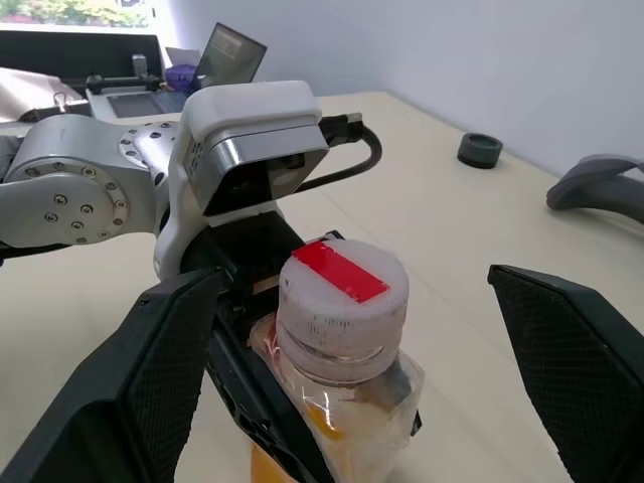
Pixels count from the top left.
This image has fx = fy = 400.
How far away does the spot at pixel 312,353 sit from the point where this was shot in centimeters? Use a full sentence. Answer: Looking through the camera, the spot at pixel 312,353 is about 10.7 centimetres away.
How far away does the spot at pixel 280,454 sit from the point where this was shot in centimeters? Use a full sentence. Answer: Looking through the camera, the spot at pixel 280,454 is about 11.6 centimetres away.
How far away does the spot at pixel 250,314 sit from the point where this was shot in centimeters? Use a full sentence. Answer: Looking through the camera, the spot at pixel 250,314 is about 14.9 centimetres away.
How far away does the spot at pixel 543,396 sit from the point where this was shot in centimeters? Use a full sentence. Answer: Looking through the camera, the spot at pixel 543,396 is about 8.0 centimetres away.
